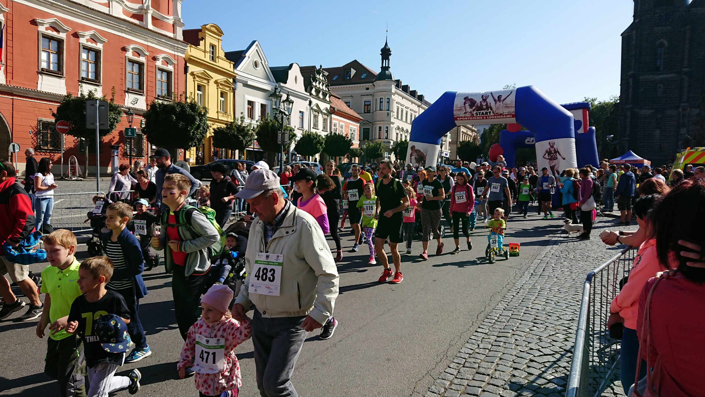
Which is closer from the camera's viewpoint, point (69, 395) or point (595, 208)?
point (69, 395)

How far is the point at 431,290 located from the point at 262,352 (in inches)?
170

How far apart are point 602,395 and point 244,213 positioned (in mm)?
6150

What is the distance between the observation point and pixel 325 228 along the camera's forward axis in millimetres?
7078

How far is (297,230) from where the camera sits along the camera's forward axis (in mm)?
2861

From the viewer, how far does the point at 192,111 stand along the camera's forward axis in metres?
28.4

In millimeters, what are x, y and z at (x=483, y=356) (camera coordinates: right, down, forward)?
(1227, 1480, 4492)

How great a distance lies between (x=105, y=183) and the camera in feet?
76.3

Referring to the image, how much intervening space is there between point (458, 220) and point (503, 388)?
6.44m

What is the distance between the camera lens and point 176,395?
3.62 meters

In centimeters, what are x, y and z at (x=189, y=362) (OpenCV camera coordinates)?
(-107, 108, 315)

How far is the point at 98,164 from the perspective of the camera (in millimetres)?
10523

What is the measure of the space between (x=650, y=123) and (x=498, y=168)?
54965 millimetres

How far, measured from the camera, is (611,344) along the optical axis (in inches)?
152

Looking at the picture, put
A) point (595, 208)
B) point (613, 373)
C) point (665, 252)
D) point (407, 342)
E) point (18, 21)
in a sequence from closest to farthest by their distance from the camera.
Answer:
1. point (665, 252)
2. point (613, 373)
3. point (407, 342)
4. point (595, 208)
5. point (18, 21)

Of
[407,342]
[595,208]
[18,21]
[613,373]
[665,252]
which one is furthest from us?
[18,21]

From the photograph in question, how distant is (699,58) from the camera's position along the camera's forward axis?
5466cm

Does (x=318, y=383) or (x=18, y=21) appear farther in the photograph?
(x=18, y=21)

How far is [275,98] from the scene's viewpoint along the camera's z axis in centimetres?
2492

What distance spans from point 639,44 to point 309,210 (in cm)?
6279

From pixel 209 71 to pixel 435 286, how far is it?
35670 mm

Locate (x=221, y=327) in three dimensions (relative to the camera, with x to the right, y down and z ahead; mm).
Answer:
(-844, 831, 3098)

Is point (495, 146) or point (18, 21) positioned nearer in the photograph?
point (18, 21)
